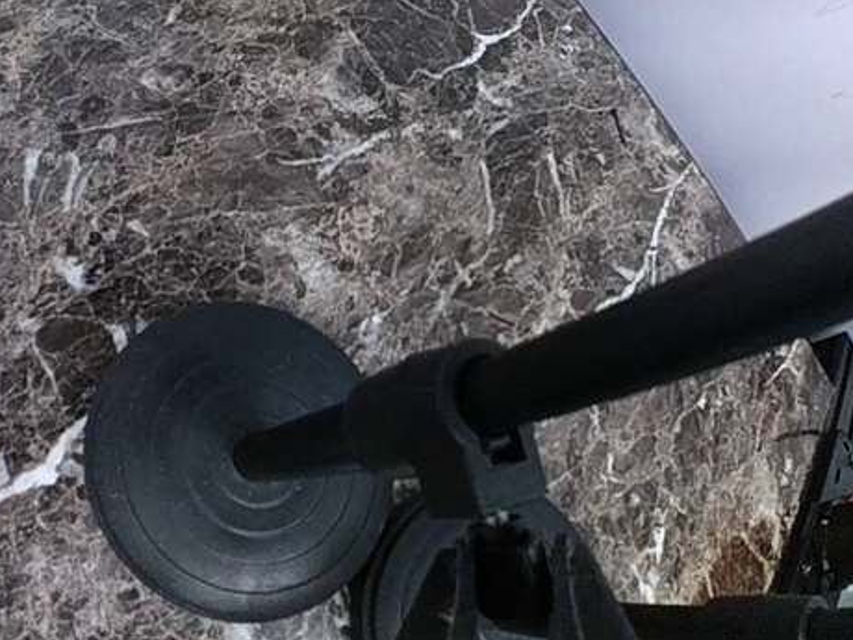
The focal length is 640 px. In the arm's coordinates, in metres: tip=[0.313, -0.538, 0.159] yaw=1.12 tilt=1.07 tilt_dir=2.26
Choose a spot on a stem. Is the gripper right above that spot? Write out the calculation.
Stem: pixel (507, 563)
Where the gripper would land: (275, 552)
Error right in the picture ≈ -0.008 m (measured in the arm's xy plane; from this camera angle, the point appears right of the landing spot)
Error up in the picture ≈ 0.002 m
Picture right, in the arm's axes = (cos(yaw), sin(yaw)) = (cos(1.12), sin(1.12)) = (0.436, 0.900)
Picture up, in the arm's axes = (-sin(yaw), cos(yaw)) = (-0.900, 0.436)
Move = error right · picture right + error up · picture up = -0.008 · (0.436, 0.900) + 0.002 · (-0.900, 0.436) = (-0.005, -0.006) m
Target = tip + move = (0.313, -0.538) + (-0.005, -0.006) = (0.308, -0.544) m
Distance to move = √((-0.005)² + (-0.006)²) = 0.008 m
Lined up (within 0.02 m)? 0.008 < 0.02, so yes
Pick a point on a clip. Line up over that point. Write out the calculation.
Clip: pixel (451, 429)
Where the gripper would land: (275, 552)
Error right in the picture ≈ -0.018 m (measured in the arm's xy plane; from this camera angle, the point appears right of the landing spot)
Error up in the picture ≈ 0.020 m
Picture right, in the arm's axes = (cos(yaw), sin(yaw)) = (cos(1.12), sin(1.12)) = (0.436, 0.900)
Picture up, in the arm's axes = (-sin(yaw), cos(yaw)) = (-0.900, 0.436)
Move = error right · picture right + error up · picture up = -0.018 · (0.436, 0.900) + 0.020 · (-0.900, 0.436) = (-0.026, -0.007) m
Target = tip + move = (0.313, -0.538) + (-0.026, -0.007) = (0.287, -0.545) m
Distance to move = √((-0.026)² + (-0.007)²) = 0.027 m
Already lined up (within 0.02 m)? 0.027 ≥ 0.02, so no
